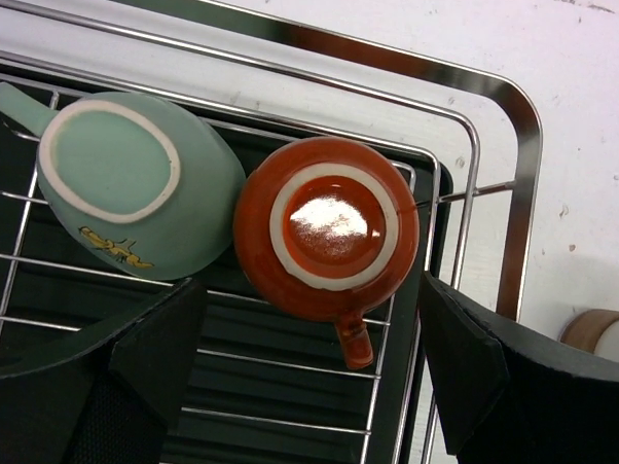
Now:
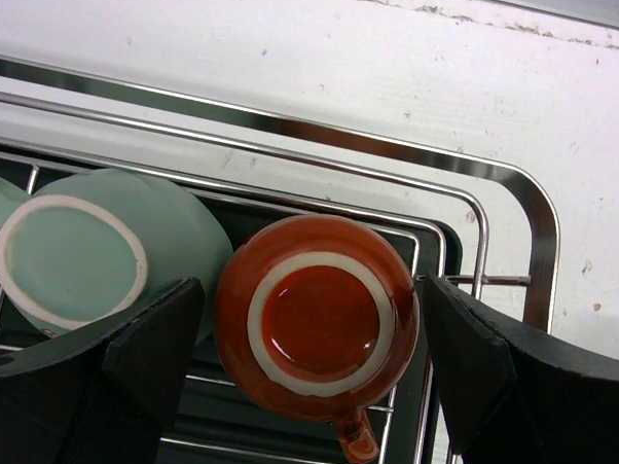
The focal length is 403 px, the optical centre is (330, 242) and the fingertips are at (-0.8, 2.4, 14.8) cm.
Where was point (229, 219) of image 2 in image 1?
[240, 152]
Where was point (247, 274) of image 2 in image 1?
[268, 183]
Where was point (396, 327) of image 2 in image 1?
[399, 234]
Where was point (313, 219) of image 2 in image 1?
[328, 136]
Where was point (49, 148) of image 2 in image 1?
[70, 71]
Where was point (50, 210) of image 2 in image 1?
[91, 114]
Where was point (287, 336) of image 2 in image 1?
[304, 234]
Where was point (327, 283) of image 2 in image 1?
[342, 191]
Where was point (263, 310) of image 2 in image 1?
[285, 211]
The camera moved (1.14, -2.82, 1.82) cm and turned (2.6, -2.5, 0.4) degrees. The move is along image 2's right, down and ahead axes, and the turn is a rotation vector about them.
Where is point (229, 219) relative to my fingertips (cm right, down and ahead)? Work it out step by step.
Same point in image 1: (240, 152)
Lens distortion: small
Without the rotation = (240, 152) rotated by (-2.6, 2.5, -0.4) degrees = (258, 172)
Parallax in y = 172 - 219 = -47 px
Pixels from centre = 172 - 242 = -70 px
Depth = (focal length × move down - pixels from centre × move ahead) / parallax = (403 × (-2.82) - (-70) × 1.82) / (-47) = (-1136.46 - (-127.4)) / (-47) = -1009.06 / (-47) = 21.5 cm
Right of the camera = (x - centre x) × depth / focal length = (229 - 330) × 21.5 / 403 = -5.4 cm
Down from the camera = (y - centre y) × depth / focal length = (219 - 242) × 21.5 / 403 = -1.2 cm
From the fingertips = (right, down, depth) - fingertips = (-5.4, -1.2, 21.5) - (-0.8, 2.4, 14.8) = (-4.6, -3.6, 6.7) cm
Between the fingers? no
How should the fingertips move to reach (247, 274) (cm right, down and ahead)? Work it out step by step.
Same point in image 1: (268, 183)
Lens distortion: small
Without the rotation = (268, 183) rotated by (-2.6, 2.5, -0.4) degrees = (286, 202)
Parallax in y = 202 - 274 = -72 px
Pixels from centre = 202 - 242 = -40 px
Depth = (focal length × move down - pixels from centre × move ahead) / parallax = (403 × (-2.82) - (-40) × 1.82) / (-72) = (-1136.46 - (-72.8)) / (-72) = -1063.66 / (-72) = 14.8 cm
Right of the camera = (x - centre x) × depth / focal length = (247 - 330) × 14.8 / 403 = -3.0 cm
Down from the camera = (y - centre y) × depth / focal length = (274 - 242) × 14.8 / 403 = 1.2 cm
From the fingertips = (right, down, depth) - fingertips = (-3.0, 1.2, 14.8) - (-0.8, 2.4, 14.8) = (-2.2, -1.2, 0.0) cm
Between the fingers? maybe
